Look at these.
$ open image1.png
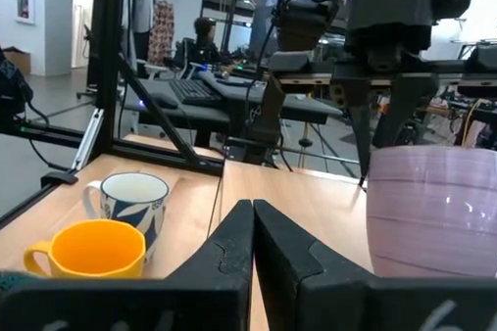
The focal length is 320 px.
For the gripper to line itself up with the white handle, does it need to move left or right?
left
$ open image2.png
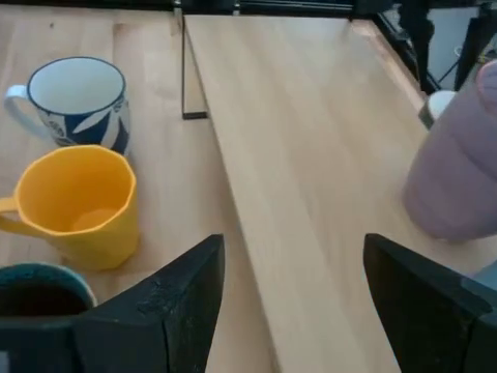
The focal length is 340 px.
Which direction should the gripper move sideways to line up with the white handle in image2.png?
left
